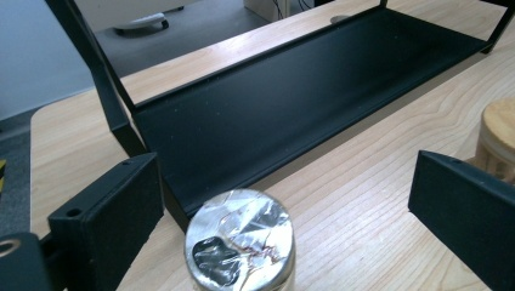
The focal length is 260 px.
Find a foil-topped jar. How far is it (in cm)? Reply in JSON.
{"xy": [241, 243], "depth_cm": 12.9}
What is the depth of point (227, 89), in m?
0.368
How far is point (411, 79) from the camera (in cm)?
34.8
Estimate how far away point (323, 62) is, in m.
0.392
